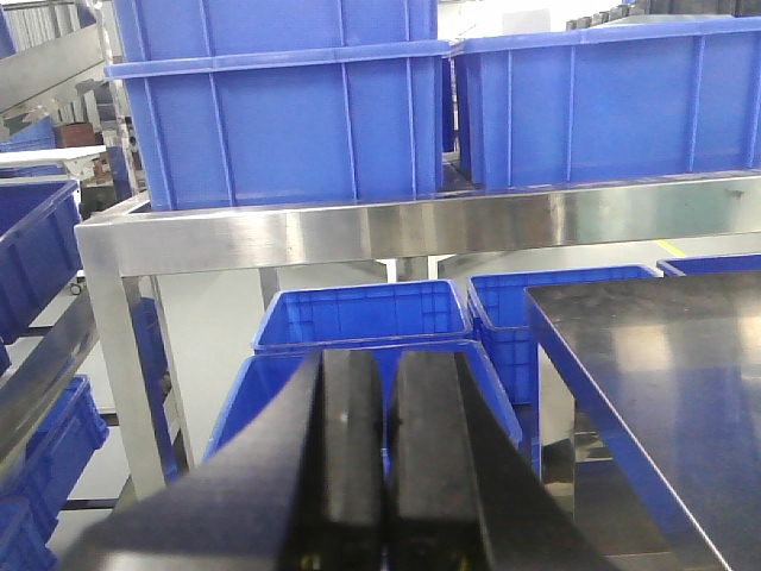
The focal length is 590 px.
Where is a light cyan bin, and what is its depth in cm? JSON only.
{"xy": [337, 125], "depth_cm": 62.1}
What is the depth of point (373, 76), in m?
0.603
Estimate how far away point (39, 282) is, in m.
1.052
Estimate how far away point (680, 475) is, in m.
0.335
